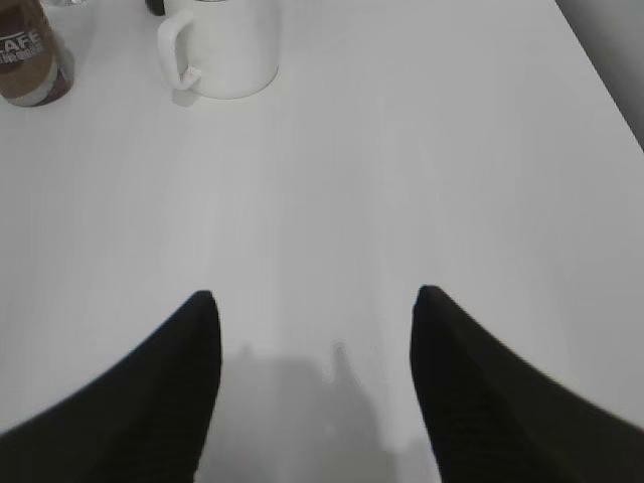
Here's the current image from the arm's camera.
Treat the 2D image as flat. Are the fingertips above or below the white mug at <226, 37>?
below
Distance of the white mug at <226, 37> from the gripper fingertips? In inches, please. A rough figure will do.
12 in
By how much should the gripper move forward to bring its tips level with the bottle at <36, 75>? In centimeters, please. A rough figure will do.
29 cm
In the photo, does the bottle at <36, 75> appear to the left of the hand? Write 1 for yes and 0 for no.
1
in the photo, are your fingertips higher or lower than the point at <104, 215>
lower
